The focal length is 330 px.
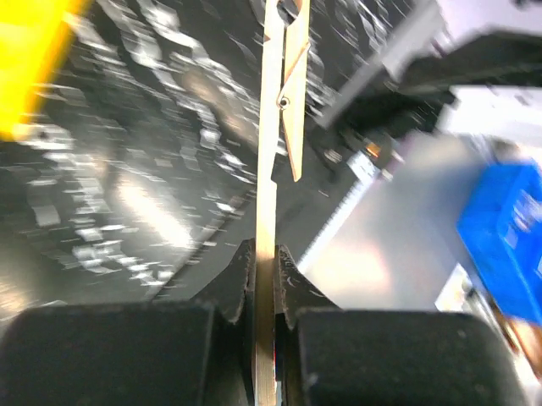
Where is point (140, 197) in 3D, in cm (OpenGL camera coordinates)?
(-13.6, 0.9, -33.9)

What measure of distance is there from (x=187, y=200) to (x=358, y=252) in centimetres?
28.4

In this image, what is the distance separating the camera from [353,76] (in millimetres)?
499

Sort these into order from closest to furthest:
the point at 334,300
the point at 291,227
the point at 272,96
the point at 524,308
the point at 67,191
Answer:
the point at 334,300 → the point at 272,96 → the point at 67,191 → the point at 291,227 → the point at 524,308

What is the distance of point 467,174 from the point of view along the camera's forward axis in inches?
26.94

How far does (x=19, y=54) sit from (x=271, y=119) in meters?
0.272

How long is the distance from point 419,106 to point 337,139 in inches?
4.97

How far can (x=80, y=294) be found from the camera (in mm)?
313

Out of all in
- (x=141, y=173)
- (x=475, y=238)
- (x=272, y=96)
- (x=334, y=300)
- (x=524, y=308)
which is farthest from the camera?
(x=524, y=308)

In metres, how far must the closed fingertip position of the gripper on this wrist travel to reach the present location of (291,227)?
0.294

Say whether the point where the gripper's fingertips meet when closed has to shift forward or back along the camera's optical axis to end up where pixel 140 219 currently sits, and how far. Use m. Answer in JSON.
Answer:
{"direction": "forward", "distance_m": 0.191}

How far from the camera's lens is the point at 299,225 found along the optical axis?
449mm

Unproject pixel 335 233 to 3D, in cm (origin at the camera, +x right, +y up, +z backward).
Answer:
(9.4, -4.1, -48.7)

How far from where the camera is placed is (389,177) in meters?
0.550

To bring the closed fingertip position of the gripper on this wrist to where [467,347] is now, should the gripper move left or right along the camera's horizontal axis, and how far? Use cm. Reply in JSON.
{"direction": "right", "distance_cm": 2.1}

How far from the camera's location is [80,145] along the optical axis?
30.8 cm

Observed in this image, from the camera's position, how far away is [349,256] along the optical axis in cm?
50.4

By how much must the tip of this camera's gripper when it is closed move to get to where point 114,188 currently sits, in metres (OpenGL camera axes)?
(-0.154, 0.037, -0.176)

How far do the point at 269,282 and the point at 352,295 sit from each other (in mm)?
433

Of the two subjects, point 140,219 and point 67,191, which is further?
point 140,219

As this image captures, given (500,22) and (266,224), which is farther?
(500,22)

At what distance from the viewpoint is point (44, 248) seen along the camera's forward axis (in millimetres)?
296

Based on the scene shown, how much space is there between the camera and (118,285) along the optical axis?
0.331 m

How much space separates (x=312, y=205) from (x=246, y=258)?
35.1cm

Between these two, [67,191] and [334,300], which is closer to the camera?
[334,300]

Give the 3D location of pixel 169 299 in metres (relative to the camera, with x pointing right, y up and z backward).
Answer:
(-0.112, -0.101, -0.359)

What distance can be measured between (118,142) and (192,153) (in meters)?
0.076
